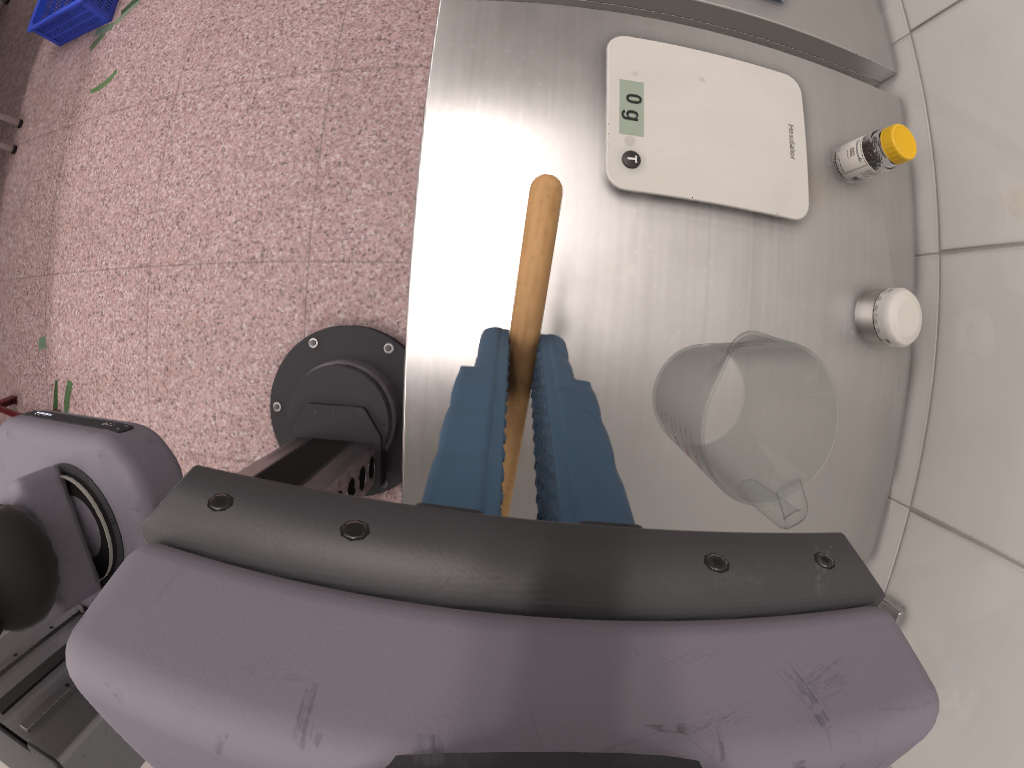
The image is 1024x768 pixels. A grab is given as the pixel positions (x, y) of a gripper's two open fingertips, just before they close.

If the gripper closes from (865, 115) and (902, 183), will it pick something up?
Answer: Yes

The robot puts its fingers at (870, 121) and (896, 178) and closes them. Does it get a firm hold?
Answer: Yes

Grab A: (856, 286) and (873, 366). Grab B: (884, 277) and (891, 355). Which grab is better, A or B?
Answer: B

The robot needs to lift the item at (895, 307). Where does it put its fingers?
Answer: [[886, 280], [887, 354]]

